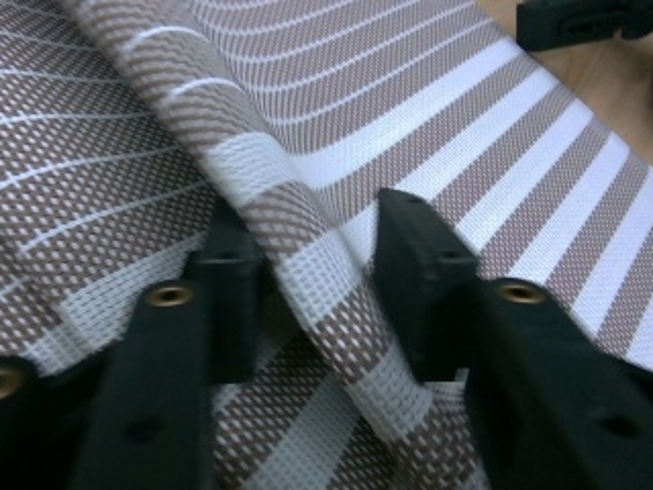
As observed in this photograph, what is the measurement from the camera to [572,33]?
218mm

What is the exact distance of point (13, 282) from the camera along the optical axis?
0.268 ft

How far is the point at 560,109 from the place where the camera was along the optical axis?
0.706ft

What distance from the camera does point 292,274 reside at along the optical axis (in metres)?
0.084

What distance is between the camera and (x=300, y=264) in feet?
0.279

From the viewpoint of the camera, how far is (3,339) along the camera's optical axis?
7.8 cm

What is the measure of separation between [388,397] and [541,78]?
20.1 cm

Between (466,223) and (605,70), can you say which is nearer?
(466,223)

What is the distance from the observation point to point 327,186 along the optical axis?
0.132m

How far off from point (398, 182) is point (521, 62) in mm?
126

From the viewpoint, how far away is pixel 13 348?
7.8 cm

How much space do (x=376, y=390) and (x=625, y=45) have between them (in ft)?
1.002

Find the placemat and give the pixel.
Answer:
(521, 154)

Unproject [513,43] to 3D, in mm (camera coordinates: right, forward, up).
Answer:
(94, 231, 102)

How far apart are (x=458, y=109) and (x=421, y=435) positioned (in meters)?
0.141

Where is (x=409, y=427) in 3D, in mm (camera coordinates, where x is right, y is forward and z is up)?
(15, 83, -34)

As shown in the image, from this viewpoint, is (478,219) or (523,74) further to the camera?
(523,74)
